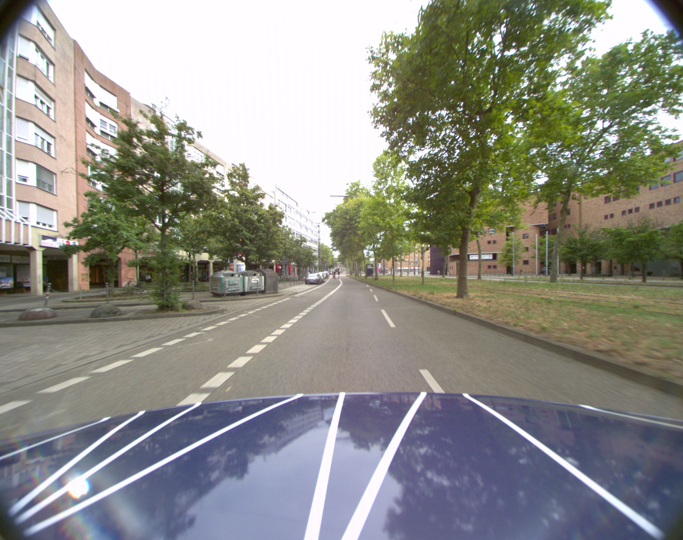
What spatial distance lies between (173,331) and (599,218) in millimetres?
74383

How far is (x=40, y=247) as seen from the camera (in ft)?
52.9

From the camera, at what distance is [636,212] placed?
45416 millimetres

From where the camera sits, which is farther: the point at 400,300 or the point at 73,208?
the point at 73,208

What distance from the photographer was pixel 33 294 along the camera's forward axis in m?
18.1

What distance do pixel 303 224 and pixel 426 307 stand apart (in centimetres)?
7201

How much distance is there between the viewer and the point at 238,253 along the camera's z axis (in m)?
18.8

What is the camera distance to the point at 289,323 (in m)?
8.19

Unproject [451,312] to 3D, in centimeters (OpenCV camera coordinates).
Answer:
(396, 144, 872)

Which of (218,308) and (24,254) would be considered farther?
(24,254)

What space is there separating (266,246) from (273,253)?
3.83 meters

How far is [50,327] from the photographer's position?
7.53m

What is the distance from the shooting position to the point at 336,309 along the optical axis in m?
10.7

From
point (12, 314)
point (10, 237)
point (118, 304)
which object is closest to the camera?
point (12, 314)

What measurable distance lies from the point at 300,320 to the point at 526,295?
13.4m

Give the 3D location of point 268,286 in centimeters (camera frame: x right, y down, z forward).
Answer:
(-529, 98, 1715)

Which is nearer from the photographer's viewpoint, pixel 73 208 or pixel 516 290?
pixel 516 290

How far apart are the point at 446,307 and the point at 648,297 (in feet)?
37.1

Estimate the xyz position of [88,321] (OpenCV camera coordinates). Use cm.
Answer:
(-867, 166, 816)

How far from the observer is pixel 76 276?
19692mm

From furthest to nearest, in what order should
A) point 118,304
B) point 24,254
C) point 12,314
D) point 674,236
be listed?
point 674,236, point 24,254, point 118,304, point 12,314

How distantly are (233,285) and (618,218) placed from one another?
225ft

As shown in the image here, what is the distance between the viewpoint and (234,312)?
10.7m
